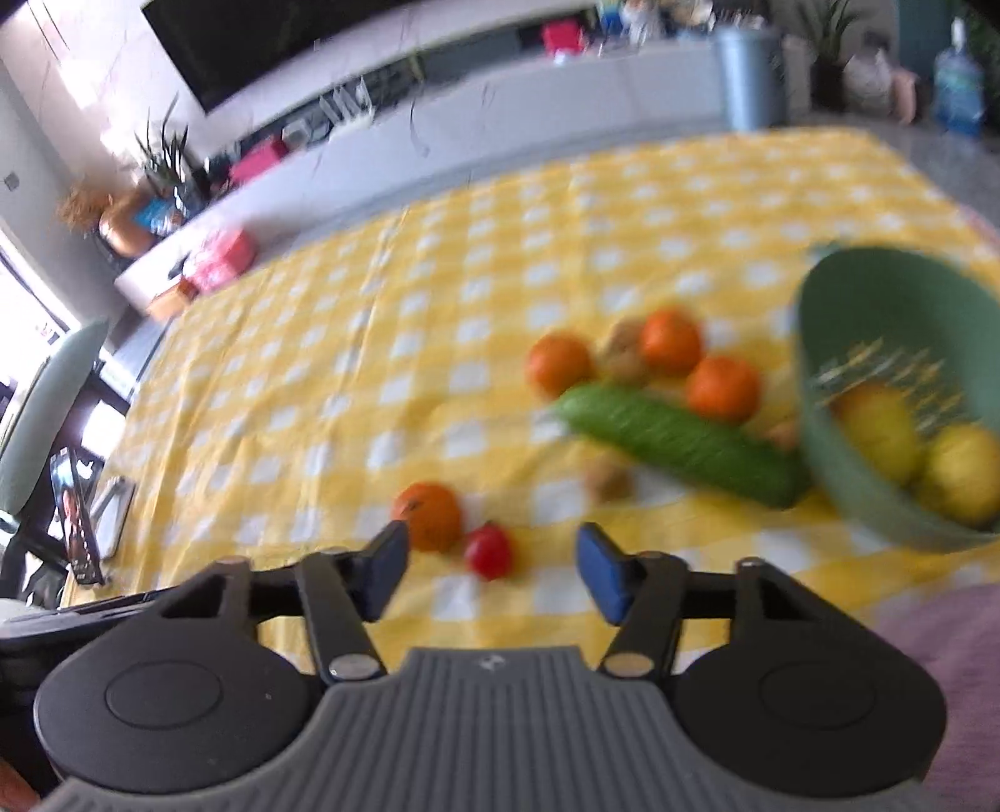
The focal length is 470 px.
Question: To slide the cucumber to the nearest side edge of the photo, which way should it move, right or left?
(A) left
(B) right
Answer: B

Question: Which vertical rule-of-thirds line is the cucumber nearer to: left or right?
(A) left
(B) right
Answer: B

